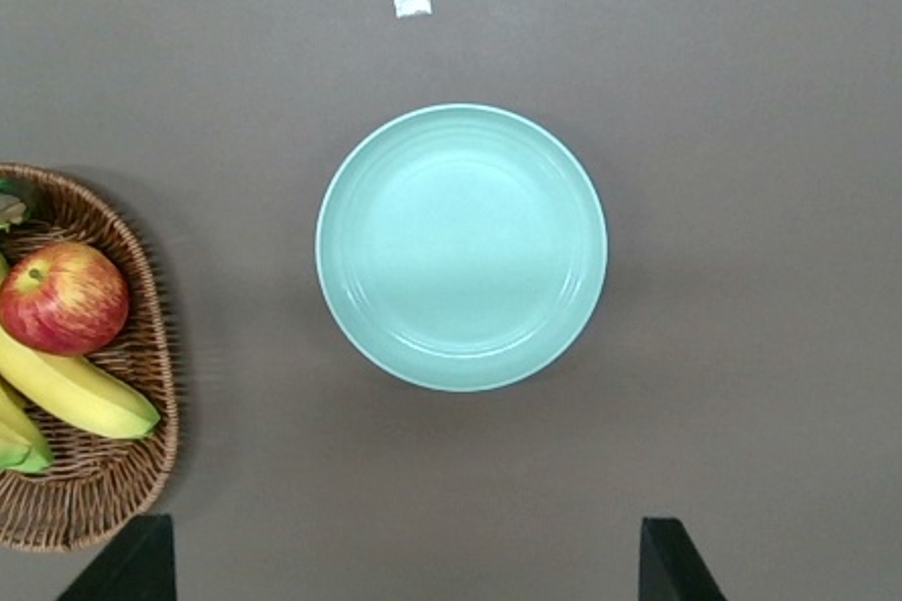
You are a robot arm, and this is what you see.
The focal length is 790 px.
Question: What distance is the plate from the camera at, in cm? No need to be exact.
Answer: 55 cm, roughly.

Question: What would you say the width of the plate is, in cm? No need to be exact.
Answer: About 20 cm.

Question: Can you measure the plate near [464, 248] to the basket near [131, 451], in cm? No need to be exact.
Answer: Around 28 cm.

